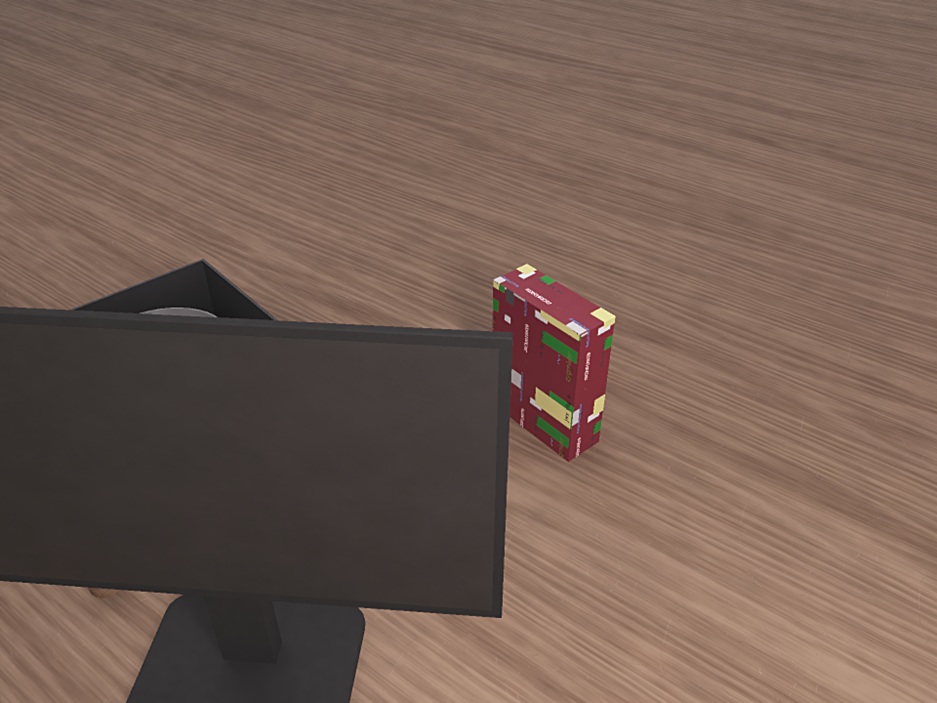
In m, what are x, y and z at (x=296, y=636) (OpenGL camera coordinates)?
(-0.183, -0.302, -0.883)

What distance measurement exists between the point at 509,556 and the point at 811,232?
0.965 meters

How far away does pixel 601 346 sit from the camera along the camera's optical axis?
1012 mm

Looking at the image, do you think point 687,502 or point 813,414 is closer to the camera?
point 687,502

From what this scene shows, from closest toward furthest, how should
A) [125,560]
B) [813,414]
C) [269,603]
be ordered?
[125,560] → [269,603] → [813,414]

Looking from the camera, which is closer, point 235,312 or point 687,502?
point 687,502

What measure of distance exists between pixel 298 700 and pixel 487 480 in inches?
13.91

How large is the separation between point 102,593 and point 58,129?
4.653 feet

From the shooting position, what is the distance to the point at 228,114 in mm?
2030

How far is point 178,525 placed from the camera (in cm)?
71.7

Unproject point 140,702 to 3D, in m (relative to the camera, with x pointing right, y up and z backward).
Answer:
(-0.325, -0.347, -0.824)

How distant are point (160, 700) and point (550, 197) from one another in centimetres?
118.2

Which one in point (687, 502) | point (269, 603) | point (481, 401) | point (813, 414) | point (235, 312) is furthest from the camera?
point (235, 312)

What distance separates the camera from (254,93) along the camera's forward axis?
84.33 inches

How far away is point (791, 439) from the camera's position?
113.1 centimetres

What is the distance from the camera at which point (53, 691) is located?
33.23 inches

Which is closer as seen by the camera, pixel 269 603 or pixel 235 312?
pixel 269 603

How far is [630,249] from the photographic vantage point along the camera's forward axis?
152.7 cm

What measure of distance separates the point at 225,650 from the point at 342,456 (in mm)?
337

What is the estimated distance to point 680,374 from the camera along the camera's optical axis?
1242mm

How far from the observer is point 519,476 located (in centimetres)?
107.8

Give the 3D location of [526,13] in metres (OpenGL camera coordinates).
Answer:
(0.188, 1.094, -2.693)

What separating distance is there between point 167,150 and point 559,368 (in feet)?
4.075
